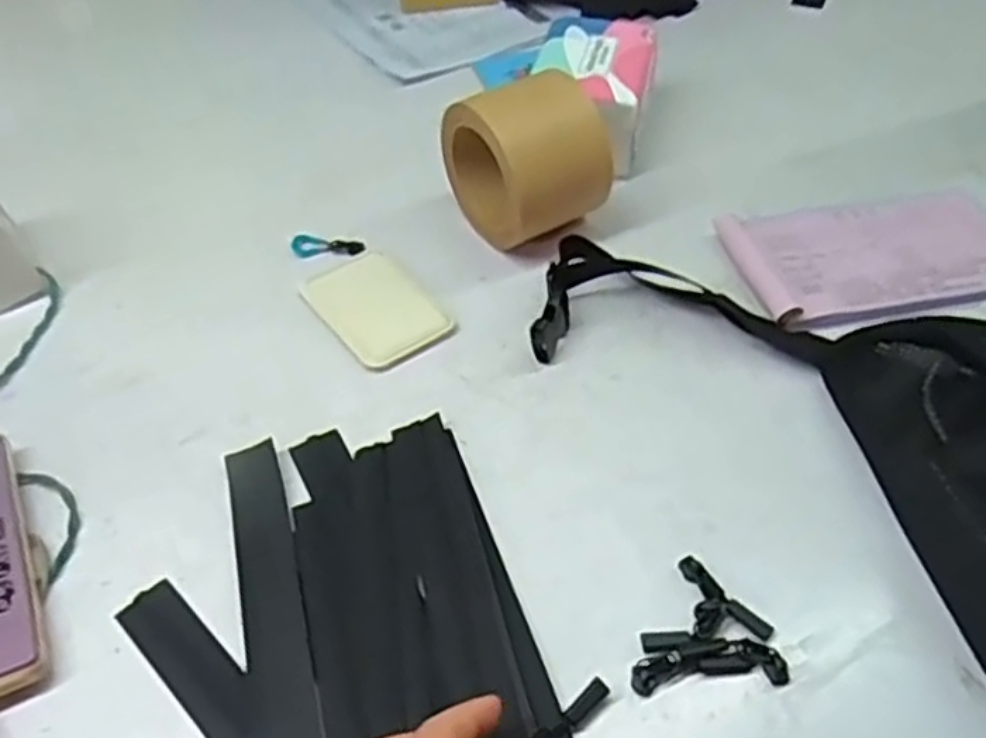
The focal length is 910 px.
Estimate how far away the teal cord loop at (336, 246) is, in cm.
66.7
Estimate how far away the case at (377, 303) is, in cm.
61.4
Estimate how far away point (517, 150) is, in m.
0.603
